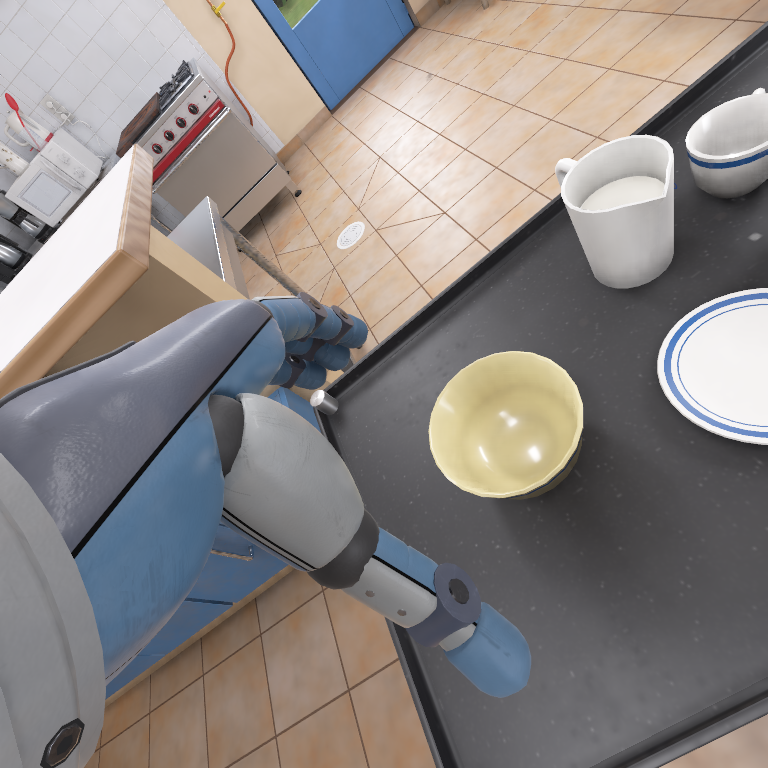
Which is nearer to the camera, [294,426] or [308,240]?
[294,426]

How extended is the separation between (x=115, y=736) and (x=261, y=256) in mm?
1940

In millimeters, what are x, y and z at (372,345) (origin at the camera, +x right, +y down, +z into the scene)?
(-51, -170, 1889)

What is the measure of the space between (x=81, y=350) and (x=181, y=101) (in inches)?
93.29

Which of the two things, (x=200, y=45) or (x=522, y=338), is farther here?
(x=200, y=45)

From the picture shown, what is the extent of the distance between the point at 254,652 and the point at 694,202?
172.9 centimetres

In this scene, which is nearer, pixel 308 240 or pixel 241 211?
pixel 308 240

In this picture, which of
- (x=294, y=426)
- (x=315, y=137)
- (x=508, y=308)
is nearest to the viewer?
(x=294, y=426)

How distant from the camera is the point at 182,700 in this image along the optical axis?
1578 mm

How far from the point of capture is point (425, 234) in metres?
2.040

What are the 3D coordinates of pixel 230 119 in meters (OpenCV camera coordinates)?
(-0.918, -1.581, 2.561)

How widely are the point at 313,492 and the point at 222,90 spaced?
3.813 m

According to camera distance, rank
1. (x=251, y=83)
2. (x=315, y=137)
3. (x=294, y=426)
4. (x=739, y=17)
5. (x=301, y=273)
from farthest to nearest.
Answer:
(x=315, y=137)
(x=251, y=83)
(x=301, y=273)
(x=739, y=17)
(x=294, y=426)

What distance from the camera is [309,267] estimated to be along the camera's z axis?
2504 mm

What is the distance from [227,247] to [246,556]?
0.850m

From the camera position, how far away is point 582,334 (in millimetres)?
429

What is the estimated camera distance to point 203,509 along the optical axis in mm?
68

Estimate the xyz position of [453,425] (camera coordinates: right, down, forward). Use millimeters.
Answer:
(67, 40, 413)

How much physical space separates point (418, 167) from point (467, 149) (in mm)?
293

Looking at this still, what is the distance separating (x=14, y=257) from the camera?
113.05 inches

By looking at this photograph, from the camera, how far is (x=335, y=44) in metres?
3.163

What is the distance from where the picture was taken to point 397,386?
1.754ft

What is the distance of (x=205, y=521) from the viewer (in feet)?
0.225
